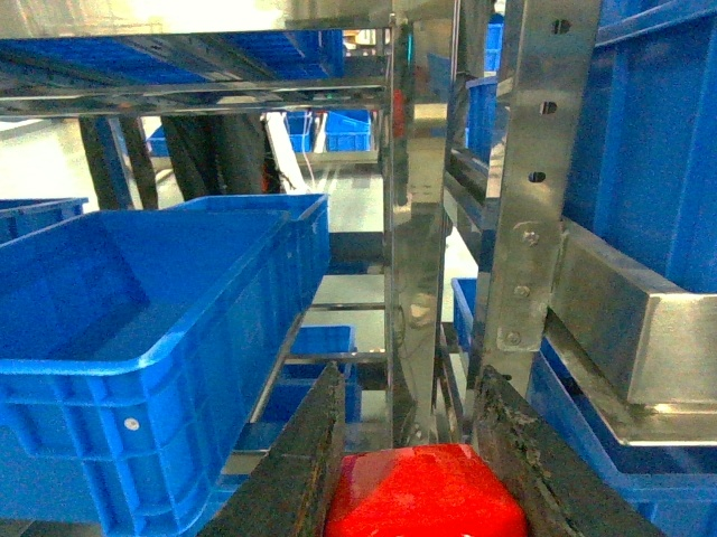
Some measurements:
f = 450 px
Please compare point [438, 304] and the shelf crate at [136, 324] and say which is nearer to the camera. point [438, 304]
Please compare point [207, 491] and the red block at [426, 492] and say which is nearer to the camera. red block at [426, 492]
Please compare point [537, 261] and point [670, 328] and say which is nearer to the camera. point [670, 328]
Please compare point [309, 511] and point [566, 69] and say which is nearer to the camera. point [309, 511]
